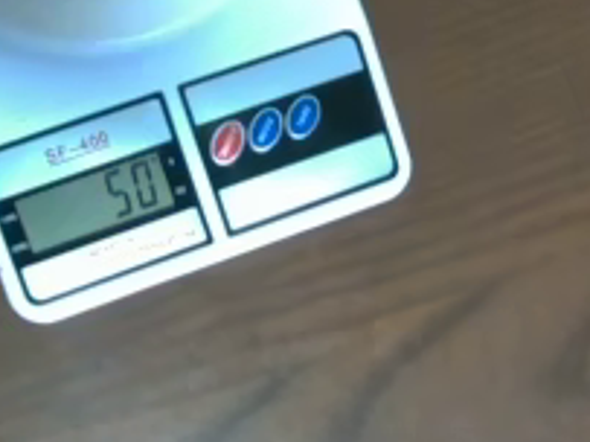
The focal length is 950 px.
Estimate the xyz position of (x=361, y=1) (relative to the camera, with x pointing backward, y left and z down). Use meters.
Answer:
(-0.374, -0.024, -0.083)

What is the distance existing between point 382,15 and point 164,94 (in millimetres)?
97

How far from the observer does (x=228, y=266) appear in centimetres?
34.9

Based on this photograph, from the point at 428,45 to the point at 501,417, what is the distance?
146 mm

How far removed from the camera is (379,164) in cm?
35.0

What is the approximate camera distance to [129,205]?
0.326 meters

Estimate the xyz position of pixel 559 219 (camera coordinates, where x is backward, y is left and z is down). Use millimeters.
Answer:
(-382, -102, 0)

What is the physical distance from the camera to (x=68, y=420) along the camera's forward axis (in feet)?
1.081

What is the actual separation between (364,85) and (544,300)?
0.110m

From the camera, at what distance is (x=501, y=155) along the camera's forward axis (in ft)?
1.245

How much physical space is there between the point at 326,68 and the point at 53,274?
12.1 centimetres

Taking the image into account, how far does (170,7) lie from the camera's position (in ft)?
0.997

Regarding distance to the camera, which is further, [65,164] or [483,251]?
[483,251]

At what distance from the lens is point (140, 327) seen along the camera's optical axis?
0.340 meters

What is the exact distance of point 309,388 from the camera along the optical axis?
0.351m

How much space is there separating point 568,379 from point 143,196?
0.179m

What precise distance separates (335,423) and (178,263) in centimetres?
8.5

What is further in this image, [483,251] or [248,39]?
[483,251]

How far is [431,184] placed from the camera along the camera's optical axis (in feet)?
1.219

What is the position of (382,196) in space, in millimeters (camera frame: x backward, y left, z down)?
(-351, -30, -8)
